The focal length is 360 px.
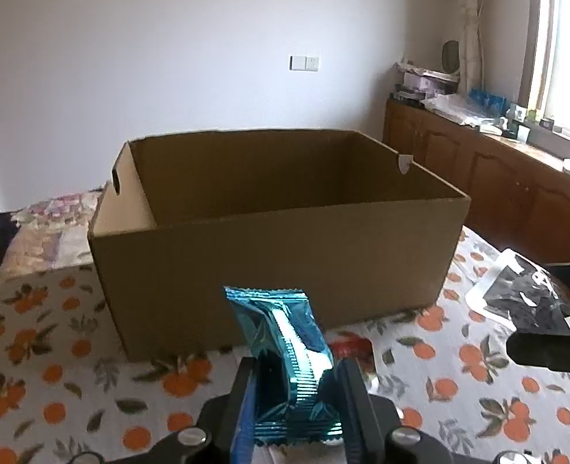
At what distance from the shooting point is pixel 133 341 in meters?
0.25

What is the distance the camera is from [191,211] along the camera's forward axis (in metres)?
0.46

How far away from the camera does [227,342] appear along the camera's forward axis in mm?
282

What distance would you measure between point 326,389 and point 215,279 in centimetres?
15.2

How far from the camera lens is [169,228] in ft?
0.70

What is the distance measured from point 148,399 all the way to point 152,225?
24.0 cm

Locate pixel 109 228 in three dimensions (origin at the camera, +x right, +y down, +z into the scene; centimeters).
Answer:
(-13.2, -0.5, 24.6)

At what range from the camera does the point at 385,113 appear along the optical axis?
2.23m

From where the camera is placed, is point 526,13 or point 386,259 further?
point 526,13

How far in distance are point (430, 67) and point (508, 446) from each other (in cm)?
249.7

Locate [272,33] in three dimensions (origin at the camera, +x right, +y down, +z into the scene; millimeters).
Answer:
(-81, -1128, 1798)

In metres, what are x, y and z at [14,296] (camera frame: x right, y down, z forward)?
(-0.315, 0.062, 0.319)

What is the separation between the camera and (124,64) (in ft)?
5.33

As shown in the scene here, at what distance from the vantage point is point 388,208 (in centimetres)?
26.0

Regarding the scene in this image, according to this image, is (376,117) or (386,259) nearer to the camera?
(386,259)

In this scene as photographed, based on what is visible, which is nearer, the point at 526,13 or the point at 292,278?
the point at 292,278

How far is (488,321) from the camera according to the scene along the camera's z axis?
12.81 inches

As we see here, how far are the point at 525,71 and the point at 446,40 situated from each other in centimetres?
74.7

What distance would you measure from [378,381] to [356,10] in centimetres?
219.6

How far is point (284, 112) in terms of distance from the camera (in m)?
2.06

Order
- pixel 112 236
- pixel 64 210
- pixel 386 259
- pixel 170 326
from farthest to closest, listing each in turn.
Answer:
1. pixel 64 210
2. pixel 386 259
3. pixel 170 326
4. pixel 112 236

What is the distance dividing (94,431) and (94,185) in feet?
6.54

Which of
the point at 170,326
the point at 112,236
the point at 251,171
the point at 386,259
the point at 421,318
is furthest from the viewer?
the point at 251,171
